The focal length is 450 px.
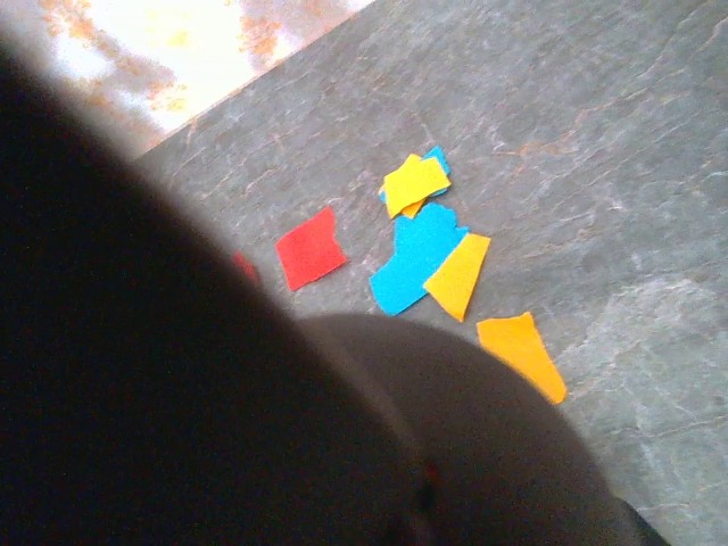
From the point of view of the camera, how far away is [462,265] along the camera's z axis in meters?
0.33

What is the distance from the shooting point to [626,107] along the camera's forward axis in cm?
31.6

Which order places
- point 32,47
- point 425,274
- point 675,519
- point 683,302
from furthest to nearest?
point 32,47 → point 425,274 → point 683,302 → point 675,519

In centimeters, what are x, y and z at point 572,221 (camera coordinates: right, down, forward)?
(14.2, -3.3, 30.8)

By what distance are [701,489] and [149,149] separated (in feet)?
2.20

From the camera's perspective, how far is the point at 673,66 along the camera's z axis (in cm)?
31.0

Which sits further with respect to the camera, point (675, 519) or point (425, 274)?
point (425, 274)

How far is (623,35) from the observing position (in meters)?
0.33

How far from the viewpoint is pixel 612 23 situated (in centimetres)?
34.2

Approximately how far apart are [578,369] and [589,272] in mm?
64

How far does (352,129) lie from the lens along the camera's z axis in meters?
0.43

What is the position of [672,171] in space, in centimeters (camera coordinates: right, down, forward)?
(19.9, -6.4, 28.8)

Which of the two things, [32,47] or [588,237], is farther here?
[32,47]

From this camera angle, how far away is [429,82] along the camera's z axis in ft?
1.34

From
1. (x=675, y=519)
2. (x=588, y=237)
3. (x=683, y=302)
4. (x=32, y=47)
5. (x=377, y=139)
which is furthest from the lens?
(x=32, y=47)

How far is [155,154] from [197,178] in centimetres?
11.2

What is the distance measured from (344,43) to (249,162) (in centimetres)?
16.5

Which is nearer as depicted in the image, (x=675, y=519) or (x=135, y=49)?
(x=675, y=519)

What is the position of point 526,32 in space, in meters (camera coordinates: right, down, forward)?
(0.135, -0.202, 0.377)

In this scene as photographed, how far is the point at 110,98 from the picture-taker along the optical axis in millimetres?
535

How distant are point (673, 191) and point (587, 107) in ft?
0.30

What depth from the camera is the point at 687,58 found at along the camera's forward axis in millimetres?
307

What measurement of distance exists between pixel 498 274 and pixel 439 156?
0.12m
